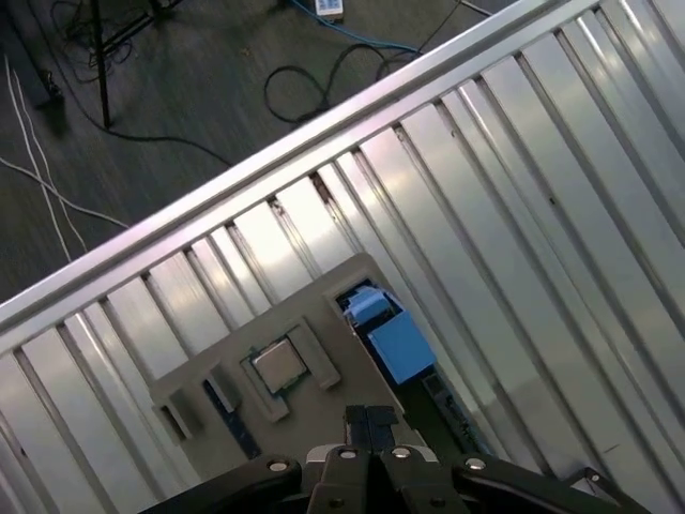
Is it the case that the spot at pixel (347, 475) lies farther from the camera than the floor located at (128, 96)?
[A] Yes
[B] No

[B]

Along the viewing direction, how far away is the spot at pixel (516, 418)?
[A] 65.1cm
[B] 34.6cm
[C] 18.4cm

[B]

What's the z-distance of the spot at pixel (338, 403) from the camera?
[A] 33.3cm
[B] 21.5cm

[A]

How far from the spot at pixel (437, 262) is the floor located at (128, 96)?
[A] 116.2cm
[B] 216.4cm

[A]

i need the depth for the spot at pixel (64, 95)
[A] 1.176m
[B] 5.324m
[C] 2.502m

[A]

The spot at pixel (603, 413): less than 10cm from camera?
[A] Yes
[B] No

[B]

